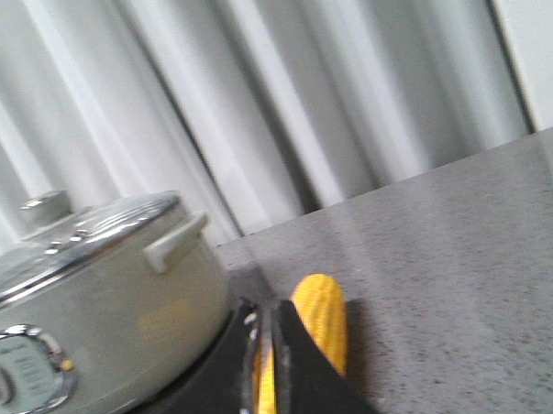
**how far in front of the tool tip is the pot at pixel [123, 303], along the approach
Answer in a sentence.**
Counting only the direction the gripper points, the pot at pixel [123, 303] is ahead of the jaw tips by 20.9 cm.

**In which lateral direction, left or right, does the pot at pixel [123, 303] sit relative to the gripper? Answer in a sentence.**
Aligning the TCP with the pot at pixel [123, 303] requires a shift to the left.

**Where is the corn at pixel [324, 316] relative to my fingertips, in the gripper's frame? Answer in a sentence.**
The TCP reaches the corn at pixel [324, 316] after a tool-frame translation of 4.4 cm to the right, 10.9 cm down and 16.9 cm forward.

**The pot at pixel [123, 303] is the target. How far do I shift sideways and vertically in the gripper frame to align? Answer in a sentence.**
The in-plane displacement from the gripper axis to the pot at pixel [123, 303] amounts to 10.8 cm to the left and 12.3 cm down.

